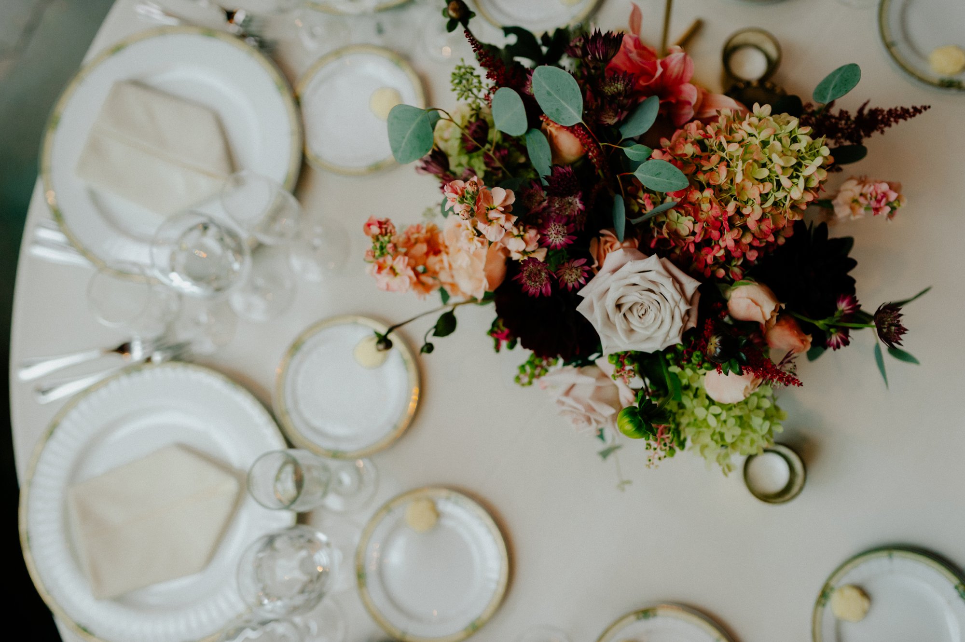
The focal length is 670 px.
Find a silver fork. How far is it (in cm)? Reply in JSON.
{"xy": [95, 378], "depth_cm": 67.4}
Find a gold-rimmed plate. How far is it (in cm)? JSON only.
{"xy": [183, 78], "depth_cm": 67.1}
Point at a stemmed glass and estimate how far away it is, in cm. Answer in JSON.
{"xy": [310, 482], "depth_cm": 62.0}
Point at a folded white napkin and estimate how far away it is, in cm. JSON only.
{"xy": [150, 520], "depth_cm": 63.2}
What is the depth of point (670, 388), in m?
0.490
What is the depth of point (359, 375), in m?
0.640
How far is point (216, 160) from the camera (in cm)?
65.2
